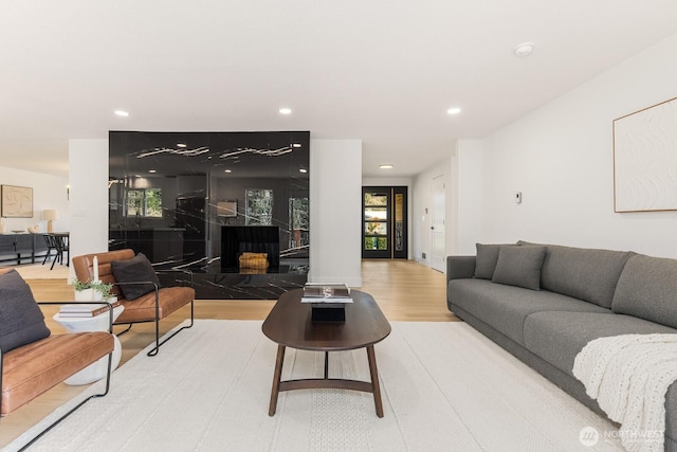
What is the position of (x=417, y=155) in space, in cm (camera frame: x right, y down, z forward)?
(155, -140, 595)

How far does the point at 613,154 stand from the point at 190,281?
485cm

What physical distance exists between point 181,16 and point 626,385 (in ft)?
10.7

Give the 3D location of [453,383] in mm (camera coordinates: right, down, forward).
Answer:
(760, 1044, 1998)

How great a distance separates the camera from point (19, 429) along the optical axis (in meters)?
1.55

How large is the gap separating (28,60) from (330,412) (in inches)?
143

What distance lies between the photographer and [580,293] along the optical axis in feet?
7.98

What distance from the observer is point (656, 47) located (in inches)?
91.4

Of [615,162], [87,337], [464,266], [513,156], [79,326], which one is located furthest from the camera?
[513,156]

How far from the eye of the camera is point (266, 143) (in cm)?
447

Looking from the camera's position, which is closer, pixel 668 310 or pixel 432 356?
pixel 668 310

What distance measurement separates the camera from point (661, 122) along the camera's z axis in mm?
2271

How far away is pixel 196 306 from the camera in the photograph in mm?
3875

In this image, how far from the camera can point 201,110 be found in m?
3.68

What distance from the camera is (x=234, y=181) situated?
4.51 meters

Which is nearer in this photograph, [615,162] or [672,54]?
[672,54]

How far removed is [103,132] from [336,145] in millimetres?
3597

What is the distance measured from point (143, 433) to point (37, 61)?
10.1ft

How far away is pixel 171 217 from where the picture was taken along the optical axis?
4.57 m

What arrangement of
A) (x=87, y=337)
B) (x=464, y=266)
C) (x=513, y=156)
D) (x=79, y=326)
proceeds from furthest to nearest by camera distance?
(x=513, y=156)
(x=464, y=266)
(x=79, y=326)
(x=87, y=337)

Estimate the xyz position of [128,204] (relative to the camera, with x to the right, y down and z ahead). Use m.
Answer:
(-3.19, -0.32, 4.59)

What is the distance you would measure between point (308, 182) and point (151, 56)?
7.88 feet

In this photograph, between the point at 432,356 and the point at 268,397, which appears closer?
the point at 268,397
